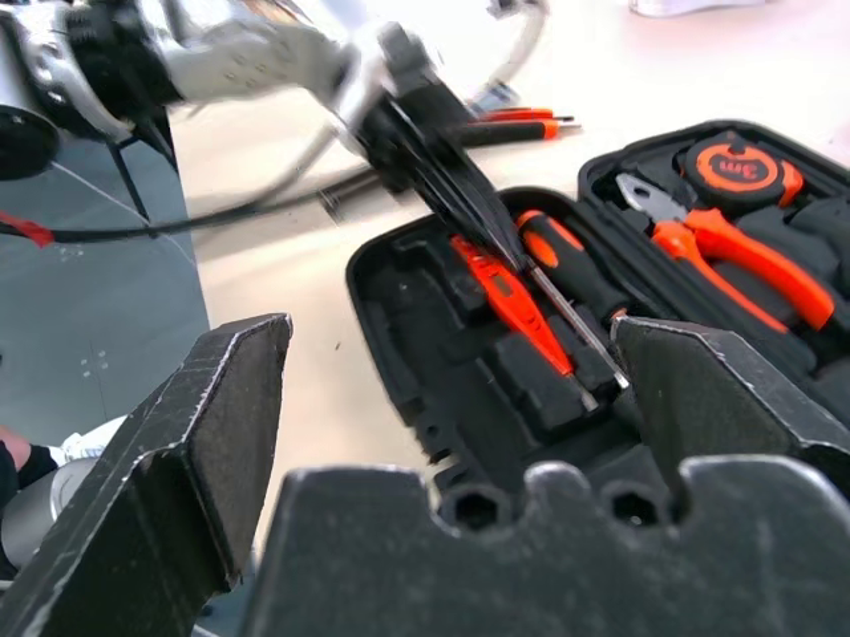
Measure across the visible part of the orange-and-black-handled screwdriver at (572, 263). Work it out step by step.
Actual span ≈ 2.3 cm
Edge pixels: (553, 280), (586, 252)
Span in the image = √((586 - 553)² + (280 - 252)²) = 43 px
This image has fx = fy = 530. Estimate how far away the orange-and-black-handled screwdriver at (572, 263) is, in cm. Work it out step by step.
Depth = focal length · actual span / span in the image = 530 · 2.3 / 43 = 28.3 cm
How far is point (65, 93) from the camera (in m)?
0.259
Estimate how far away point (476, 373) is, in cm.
26.0
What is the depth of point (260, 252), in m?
0.341
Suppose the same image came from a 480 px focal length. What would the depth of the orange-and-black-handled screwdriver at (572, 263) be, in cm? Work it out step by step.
Depth = focal length · actual span / span in the image = 480 · 2.3 / 43 = 25.7 cm
